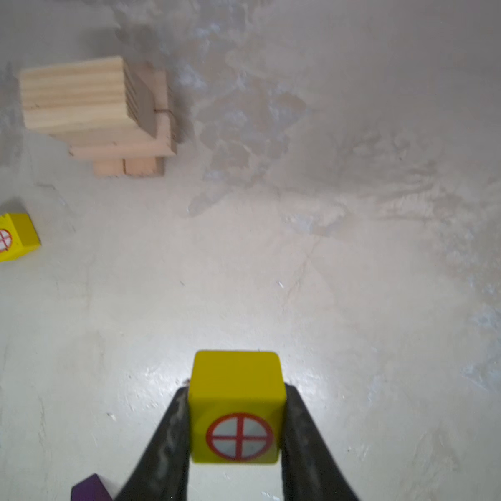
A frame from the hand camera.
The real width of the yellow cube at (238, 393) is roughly 28 mm.
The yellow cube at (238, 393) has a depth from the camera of 84 mm.
